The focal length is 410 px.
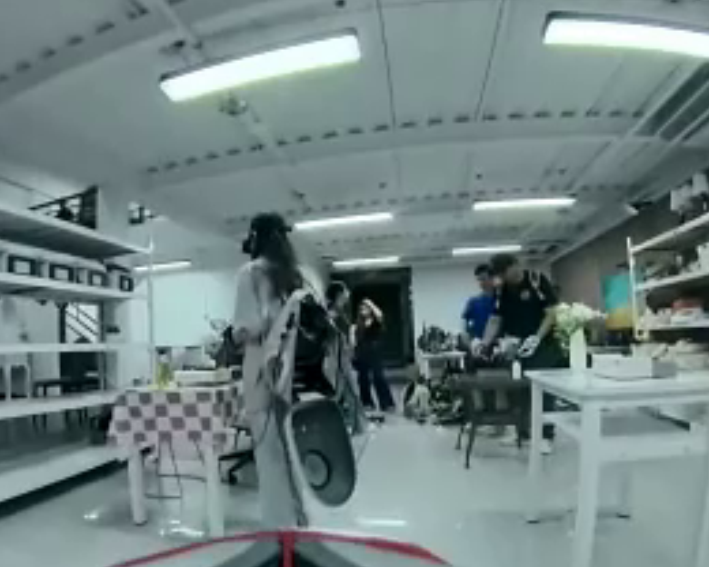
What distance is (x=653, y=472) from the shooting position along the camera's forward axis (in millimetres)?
2541

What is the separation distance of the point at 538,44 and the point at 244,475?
12.655 feet

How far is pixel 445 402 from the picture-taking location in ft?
16.95

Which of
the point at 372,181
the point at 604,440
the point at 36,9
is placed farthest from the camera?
the point at 372,181

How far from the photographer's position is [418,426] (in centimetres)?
461.8

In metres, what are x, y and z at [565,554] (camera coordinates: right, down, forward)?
(1.018, 1.200, 1.602)

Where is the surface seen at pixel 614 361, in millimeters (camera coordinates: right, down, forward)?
(1065, 290, 1567)

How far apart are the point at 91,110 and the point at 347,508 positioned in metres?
3.52

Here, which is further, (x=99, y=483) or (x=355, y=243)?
(x=355, y=243)

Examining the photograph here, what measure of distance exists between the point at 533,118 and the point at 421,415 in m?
3.55

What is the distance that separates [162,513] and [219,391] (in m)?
1.01

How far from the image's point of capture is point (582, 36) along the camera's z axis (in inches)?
81.77

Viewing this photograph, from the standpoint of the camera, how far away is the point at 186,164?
410.2 cm

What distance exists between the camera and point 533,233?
212.47 inches

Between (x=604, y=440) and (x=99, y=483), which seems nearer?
(x=604, y=440)

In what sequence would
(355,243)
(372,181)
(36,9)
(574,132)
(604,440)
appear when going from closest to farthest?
(604,440)
(36,9)
(574,132)
(372,181)
(355,243)

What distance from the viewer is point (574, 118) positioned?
3.74m

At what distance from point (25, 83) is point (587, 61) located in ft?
13.24

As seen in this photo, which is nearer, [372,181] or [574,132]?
[574,132]

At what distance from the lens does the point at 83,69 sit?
7.008ft

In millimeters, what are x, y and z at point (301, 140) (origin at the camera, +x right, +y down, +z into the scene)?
(-494, -1414, 3972)

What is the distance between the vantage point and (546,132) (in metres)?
3.77

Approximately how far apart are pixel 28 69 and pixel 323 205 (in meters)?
3.62
